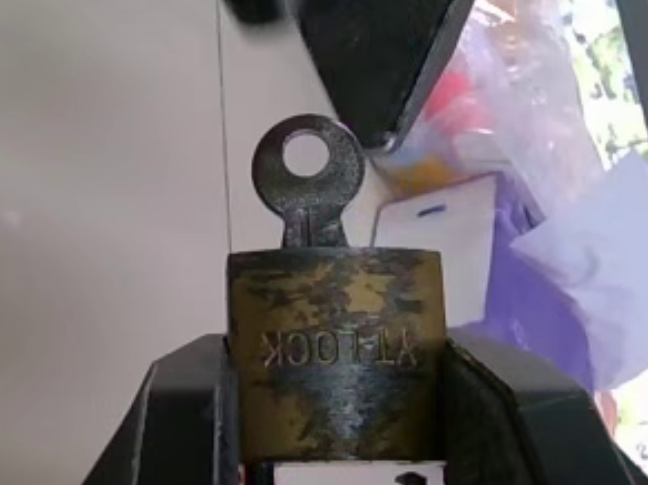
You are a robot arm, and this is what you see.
The key at (303,187) sits 109 millimeters from the camera.
Along the optical axis, the spot at (479,214) lies beyond the spot at (475,457) by 431 millimeters.
The brass padlock at (335,381) has a depth from the camera of 92 millimeters.
The depth of the spot at (259,390) is 92 millimeters.
From the lens, the spot at (591,354) is about 493 millimeters away.
The camera's distance to the spot at (234,452) comes out to 82 millimeters.
Along the camera's viewing axis, the spot at (466,154) is 519 millimeters out.
